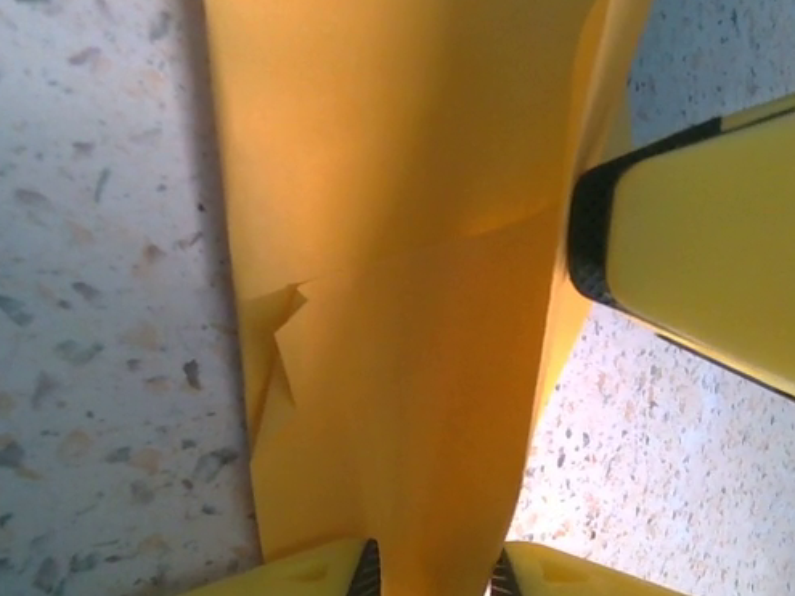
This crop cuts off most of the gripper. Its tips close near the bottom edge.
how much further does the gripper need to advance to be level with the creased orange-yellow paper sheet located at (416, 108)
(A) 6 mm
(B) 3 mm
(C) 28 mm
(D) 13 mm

C

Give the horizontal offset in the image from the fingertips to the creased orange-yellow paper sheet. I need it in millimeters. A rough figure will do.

3 mm left

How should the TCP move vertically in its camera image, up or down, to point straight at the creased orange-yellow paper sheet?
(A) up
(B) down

A

